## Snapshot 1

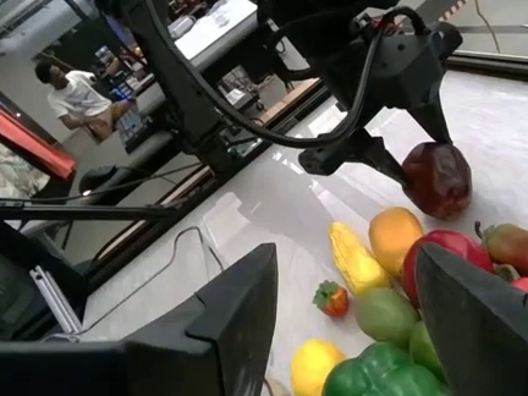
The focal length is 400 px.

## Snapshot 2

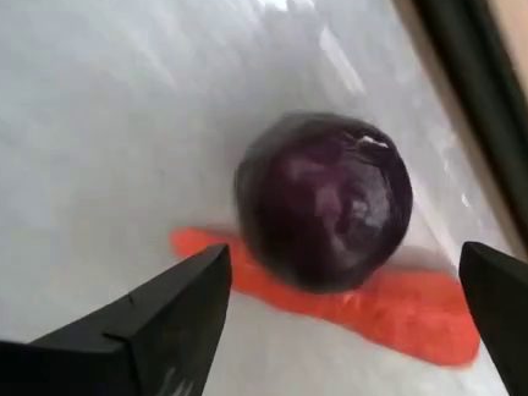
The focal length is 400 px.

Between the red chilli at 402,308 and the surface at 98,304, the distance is 5.8 inches.
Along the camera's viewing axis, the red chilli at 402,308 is 6.6 inches out.
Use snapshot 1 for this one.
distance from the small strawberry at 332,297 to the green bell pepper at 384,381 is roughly 6.0 inches
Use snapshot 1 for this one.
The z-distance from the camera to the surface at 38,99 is 191.6 inches.
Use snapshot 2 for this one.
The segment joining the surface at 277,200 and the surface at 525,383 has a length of 3.3 inches.
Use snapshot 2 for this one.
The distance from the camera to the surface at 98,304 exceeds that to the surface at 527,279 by 5.2 inches.
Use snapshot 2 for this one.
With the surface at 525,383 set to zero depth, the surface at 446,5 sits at 3.1 inches.
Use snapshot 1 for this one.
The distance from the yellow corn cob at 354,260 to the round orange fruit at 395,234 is 1.8 inches.
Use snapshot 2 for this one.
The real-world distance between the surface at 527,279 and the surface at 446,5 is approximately 4.8 inches.
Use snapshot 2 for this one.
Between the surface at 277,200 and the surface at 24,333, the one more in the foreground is the surface at 277,200.
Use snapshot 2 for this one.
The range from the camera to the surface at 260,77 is 6.7 inches.
